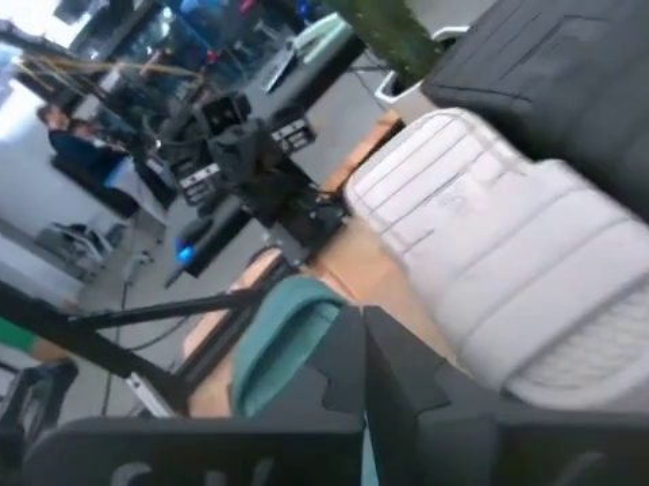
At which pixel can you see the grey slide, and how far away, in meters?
(529, 257), 0.191 meters

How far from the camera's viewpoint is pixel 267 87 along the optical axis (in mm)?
1215

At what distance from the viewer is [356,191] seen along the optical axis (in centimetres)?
34.0

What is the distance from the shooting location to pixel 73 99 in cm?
500.2

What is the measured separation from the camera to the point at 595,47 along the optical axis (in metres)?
0.217

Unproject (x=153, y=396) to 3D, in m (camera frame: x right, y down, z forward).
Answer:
(-0.282, 0.253, 0.719)

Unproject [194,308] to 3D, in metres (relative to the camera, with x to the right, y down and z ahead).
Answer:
(-0.222, 0.112, 0.747)

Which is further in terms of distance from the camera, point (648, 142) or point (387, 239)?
point (387, 239)

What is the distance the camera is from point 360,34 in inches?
22.35

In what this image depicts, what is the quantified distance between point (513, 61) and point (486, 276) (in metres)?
0.173

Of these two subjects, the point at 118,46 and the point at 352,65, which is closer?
the point at 352,65

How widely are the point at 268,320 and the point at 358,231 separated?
44.2cm

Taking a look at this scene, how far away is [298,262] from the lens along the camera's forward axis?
761 mm

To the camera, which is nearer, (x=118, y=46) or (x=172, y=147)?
(x=172, y=147)

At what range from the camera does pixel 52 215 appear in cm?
524.6

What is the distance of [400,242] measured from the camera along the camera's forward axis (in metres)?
0.262

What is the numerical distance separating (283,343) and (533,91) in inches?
8.46

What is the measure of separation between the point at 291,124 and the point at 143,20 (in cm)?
535.8

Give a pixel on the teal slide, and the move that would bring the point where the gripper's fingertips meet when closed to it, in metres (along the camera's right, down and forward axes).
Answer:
[285,343], offset (-0.035, 0.045, 0.171)
